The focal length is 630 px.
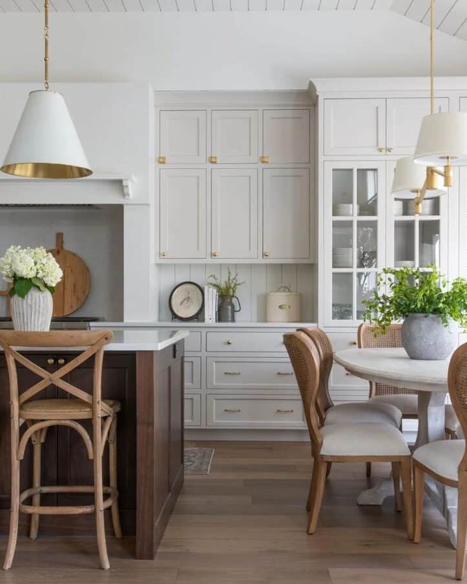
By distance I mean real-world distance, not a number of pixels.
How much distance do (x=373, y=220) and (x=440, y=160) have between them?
1.69 meters

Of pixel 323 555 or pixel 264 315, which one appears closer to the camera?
pixel 323 555

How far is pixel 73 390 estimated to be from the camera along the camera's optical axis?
235cm

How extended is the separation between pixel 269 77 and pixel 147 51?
0.96 meters

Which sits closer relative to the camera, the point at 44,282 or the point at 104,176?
the point at 44,282

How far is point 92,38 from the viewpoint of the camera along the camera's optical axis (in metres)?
4.89

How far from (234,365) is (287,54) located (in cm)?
241

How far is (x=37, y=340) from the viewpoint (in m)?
2.31

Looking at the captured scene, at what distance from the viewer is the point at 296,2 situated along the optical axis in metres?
4.74

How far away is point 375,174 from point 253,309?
1.41 m

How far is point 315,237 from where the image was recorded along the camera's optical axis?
4.77 meters

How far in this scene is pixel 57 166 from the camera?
285 cm

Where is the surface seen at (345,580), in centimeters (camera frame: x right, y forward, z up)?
(41, 231, -105)

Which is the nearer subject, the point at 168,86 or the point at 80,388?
the point at 80,388

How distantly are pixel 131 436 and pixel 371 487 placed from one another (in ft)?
4.66

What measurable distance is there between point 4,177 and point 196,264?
155 centimetres

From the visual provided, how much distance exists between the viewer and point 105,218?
16.7 ft

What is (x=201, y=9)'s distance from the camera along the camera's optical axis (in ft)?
15.8

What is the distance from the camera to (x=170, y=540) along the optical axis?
268 cm

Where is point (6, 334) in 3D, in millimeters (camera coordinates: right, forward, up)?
(-834, 2332, -157)

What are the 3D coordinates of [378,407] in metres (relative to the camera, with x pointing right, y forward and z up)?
(0.75, 3.27, -0.60)
